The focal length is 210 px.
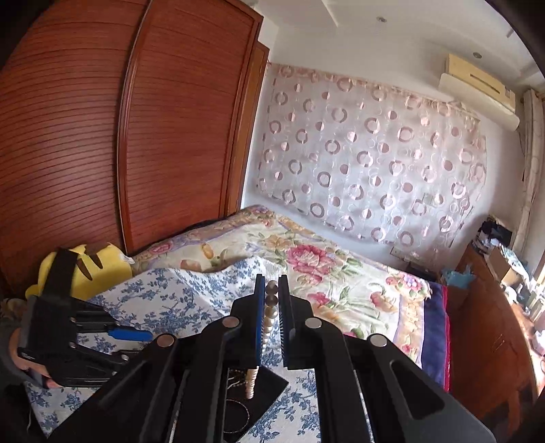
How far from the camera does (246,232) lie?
1.216 meters

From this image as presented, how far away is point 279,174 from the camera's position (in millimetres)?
2160

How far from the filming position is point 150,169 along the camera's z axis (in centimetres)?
82.0

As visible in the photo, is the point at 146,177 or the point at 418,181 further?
the point at 418,181

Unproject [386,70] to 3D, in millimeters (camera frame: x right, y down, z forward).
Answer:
(1041, -1452, 1266)

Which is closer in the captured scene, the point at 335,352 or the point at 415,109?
the point at 335,352

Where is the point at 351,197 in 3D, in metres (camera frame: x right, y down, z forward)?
(0.751, -0.307, 1.857)

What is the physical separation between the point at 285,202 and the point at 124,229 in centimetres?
167.5

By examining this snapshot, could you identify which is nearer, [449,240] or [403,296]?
[403,296]

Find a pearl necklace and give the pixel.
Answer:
(271, 316)

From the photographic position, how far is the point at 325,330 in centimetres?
7.4

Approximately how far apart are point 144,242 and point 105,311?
2.797 ft

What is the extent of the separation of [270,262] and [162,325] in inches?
29.68

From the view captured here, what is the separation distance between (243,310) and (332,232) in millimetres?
2071

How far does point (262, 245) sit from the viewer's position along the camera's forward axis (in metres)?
1.189

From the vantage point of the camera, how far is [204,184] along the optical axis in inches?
46.21

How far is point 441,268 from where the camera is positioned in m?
1.492

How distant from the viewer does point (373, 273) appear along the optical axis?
110.7 cm
